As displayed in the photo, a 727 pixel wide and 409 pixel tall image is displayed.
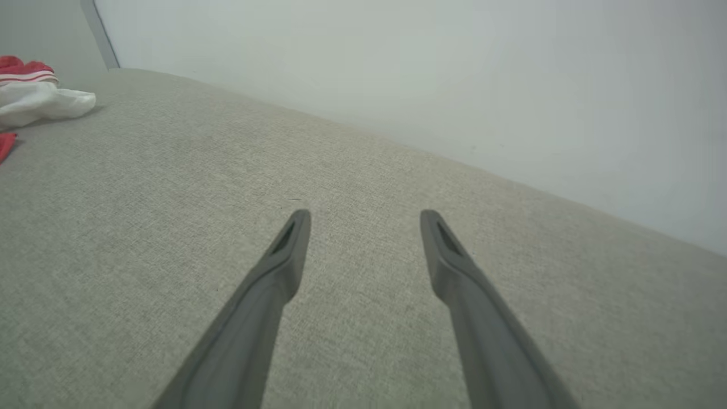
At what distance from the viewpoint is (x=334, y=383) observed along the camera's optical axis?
0.410 feet

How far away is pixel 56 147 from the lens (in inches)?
9.43

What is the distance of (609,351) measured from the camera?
0.15 m

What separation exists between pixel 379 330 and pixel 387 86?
397 millimetres

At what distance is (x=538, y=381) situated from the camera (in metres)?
0.05

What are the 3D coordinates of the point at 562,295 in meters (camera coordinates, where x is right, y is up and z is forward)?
(0.129, -0.060, 0.174)

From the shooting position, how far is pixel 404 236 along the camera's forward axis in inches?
7.81

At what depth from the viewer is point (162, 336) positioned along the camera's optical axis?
133 millimetres

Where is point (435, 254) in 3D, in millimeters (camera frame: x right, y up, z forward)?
(23, -16, 85)

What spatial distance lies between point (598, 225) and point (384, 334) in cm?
22.8

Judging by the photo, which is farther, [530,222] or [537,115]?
[537,115]

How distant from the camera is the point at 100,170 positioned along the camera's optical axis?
22.1 cm

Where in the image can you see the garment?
(34, 96)

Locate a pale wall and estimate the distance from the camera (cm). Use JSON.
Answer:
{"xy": [454, 74], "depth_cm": 39.4}

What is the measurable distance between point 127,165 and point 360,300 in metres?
0.23

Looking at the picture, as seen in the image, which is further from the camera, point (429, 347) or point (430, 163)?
point (430, 163)

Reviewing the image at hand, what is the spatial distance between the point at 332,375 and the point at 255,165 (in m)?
0.18

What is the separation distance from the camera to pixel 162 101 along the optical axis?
0.34 meters

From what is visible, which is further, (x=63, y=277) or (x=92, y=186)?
(x=92, y=186)
